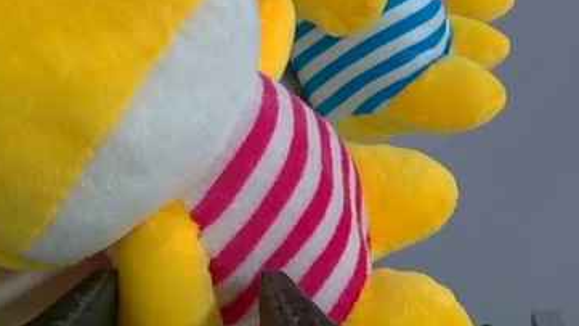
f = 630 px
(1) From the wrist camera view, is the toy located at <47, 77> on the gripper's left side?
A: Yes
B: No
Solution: A: Yes
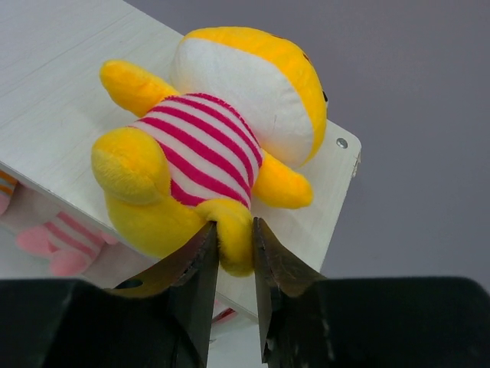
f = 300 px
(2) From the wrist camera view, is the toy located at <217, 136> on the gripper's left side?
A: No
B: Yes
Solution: B: Yes
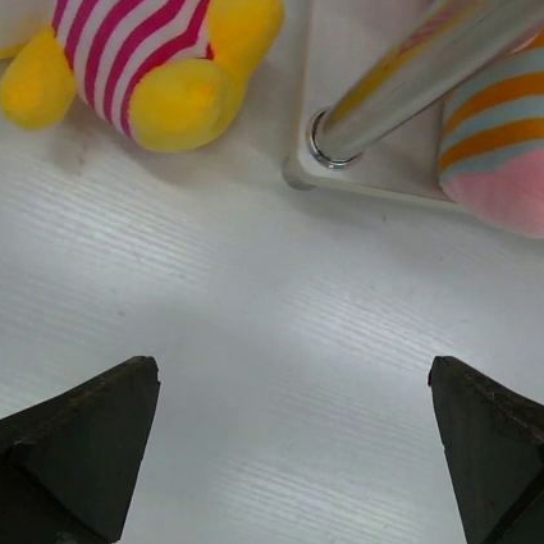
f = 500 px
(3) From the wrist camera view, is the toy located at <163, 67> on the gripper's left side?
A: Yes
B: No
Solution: A: Yes
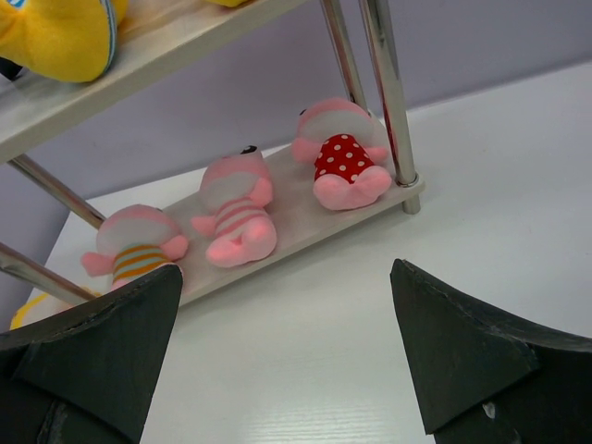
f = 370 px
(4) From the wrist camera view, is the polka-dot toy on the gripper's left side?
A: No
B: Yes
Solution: A: No
